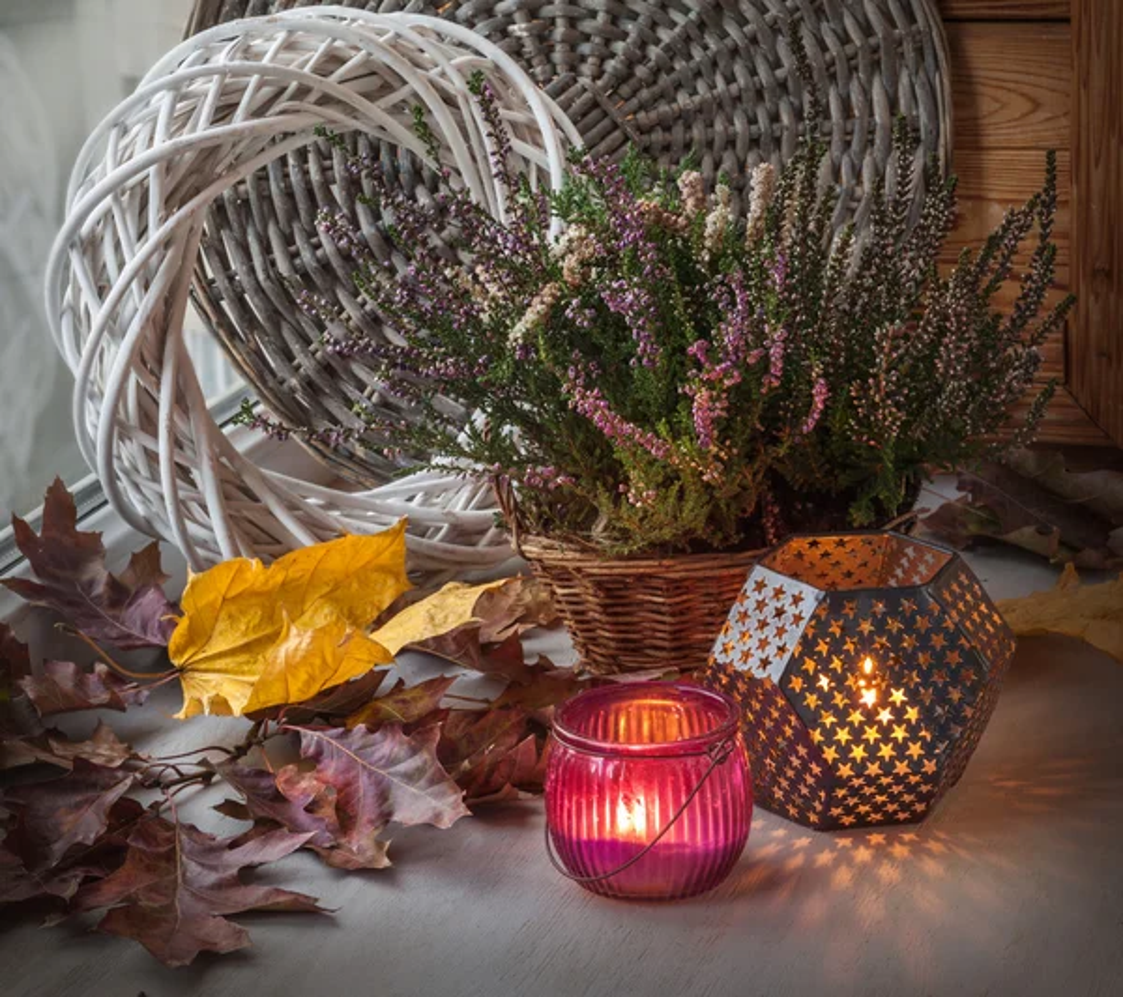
What's the metal star lantern @ (861, 674)'s width? Answer in inches. Just the number.
4.6
The heather plant @ (695, 341) — how long is it? Answer in inches. Just the number.
13.5
For a two-finger grasp, how wide is the pink glass jar candle holder @ (648, 790)? Answer in inches. Just the number.
3.0
How far away does the metal star lantern @ (861, 674) sit from the point where this was shot? Answer in inches. Just the number.
33.1
